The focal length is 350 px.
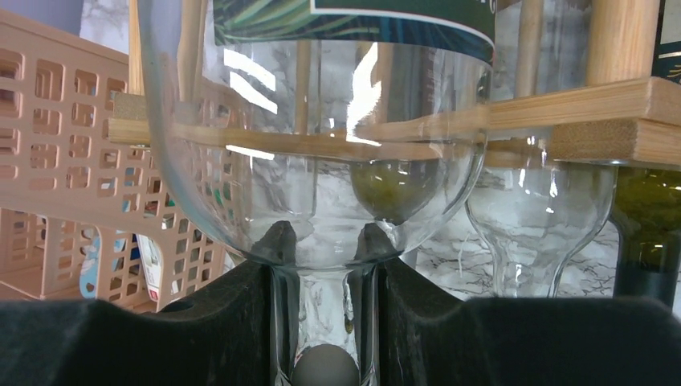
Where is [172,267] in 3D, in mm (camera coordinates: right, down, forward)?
(-160, 68, 327)

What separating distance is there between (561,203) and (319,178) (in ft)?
0.330

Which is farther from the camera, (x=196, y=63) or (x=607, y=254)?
(x=607, y=254)

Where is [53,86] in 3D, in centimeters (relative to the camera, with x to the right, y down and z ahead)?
(-17.0, -6.4, 20.3)

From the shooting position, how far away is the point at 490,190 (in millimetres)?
140

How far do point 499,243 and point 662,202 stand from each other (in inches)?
4.72

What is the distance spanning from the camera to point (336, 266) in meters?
0.099

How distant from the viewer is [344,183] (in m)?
0.088

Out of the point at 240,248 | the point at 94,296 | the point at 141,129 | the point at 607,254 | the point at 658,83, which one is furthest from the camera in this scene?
the point at 94,296

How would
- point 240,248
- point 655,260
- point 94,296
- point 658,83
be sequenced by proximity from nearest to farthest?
1. point 658,83
2. point 240,248
3. point 655,260
4. point 94,296

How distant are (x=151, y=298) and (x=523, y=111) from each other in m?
0.430

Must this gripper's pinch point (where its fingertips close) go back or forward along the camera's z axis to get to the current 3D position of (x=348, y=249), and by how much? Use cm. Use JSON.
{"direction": "back", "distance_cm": 5.4}

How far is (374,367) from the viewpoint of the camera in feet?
0.360

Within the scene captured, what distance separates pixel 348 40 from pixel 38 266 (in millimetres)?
527

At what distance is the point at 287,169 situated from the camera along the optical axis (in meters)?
0.085

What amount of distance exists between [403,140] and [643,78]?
5.2cm

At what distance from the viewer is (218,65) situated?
7.9 cm

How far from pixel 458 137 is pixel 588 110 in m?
0.030

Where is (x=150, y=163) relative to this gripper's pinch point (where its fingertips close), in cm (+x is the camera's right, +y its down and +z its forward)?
(-14.9, -4.4, 12.9)

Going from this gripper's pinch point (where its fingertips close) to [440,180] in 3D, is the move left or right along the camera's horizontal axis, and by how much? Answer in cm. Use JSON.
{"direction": "right", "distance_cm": 3.2}

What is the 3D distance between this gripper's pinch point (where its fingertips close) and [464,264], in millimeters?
208

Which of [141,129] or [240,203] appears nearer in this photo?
[240,203]

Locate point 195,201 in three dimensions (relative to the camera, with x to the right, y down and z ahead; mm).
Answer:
(-39, 2, 93)

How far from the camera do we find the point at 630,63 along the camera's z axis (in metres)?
0.078

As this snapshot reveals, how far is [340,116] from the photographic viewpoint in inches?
3.22

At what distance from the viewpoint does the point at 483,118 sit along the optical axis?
0.327 feet

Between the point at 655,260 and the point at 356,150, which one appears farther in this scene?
the point at 655,260
